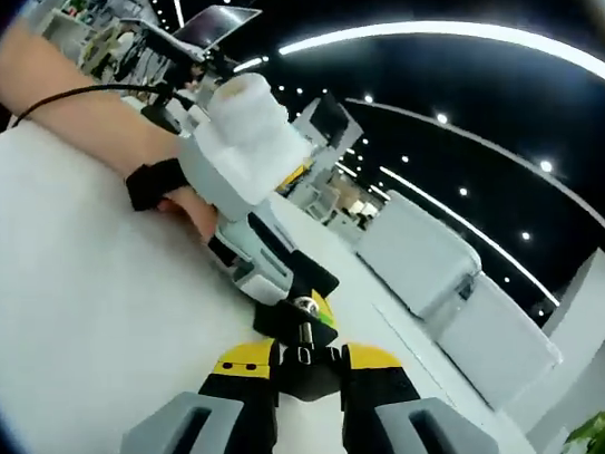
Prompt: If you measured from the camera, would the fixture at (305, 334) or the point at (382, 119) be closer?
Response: fixture at (305, 334)

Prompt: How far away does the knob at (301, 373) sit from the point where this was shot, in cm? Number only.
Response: 9.5

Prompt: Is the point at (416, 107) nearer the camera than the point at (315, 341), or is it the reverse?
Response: point at (315, 341)

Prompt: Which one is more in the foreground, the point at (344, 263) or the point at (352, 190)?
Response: point at (344, 263)

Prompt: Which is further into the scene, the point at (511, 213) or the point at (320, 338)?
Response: point at (511, 213)

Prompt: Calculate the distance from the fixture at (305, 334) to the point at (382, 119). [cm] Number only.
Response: 501.7

